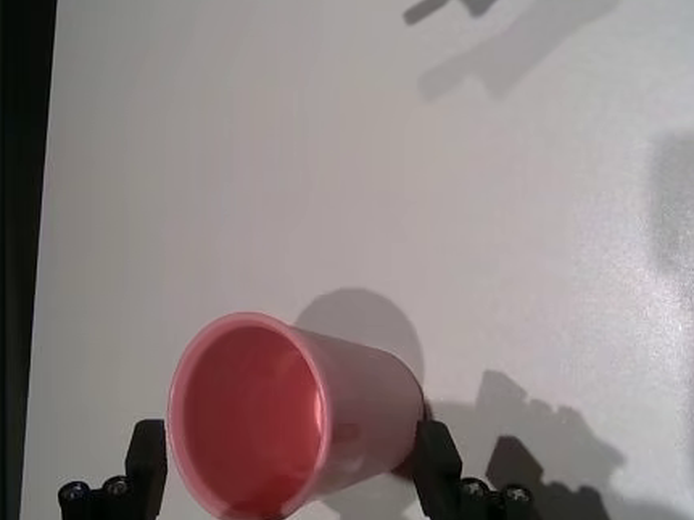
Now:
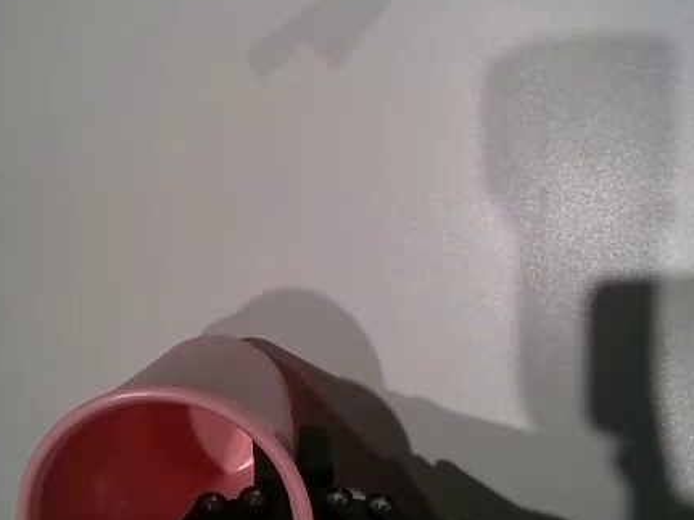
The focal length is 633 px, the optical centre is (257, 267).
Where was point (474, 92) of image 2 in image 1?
[622, 138]
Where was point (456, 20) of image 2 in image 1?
[617, 72]
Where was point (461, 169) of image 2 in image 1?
[598, 206]
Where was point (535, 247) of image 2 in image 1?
[658, 286]
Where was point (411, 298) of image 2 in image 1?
[530, 315]
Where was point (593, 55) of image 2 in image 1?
out of view
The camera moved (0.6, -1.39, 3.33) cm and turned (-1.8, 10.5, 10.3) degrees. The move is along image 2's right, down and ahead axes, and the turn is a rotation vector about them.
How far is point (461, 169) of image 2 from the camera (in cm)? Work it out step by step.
Match in image 1: (598, 206)
Lens distortion: small
With the camera's turn undone = (598, 206) rotated by (1.8, -10.5, -10.3) degrees = (446, 145)
Shift in y = 145 - 169 = -24 px
Pixels from centre = 145 - 267 = -122 px
Depth = (focal length · move down - pixels from centre · move ahead) / shift = (633 · (-1.39) - (-122) · 3.33) / (-24) = (-879.87 - (-406.26)) / (-24) = -473.61 / (-24) = 19.7 cm
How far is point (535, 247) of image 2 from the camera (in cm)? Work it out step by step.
Match in image 1: (658, 286)
Lens distortion: small
With the camera's turn undone = (658, 286) rotated by (1.8, -10.5, -10.3) degrees = (507, 210)
Shift in y = 210 - 247 = -37 px
Pixels from centre = 210 - 267 = -57 px
Depth = (focal length · move down - pixels from centre · move ahead) / shift = (633 · (-1.39) - (-57) · 3.33) / (-37) = (-879.87 - (-189.81)) / (-37) = -690.06 / (-37) = 18.7 cm
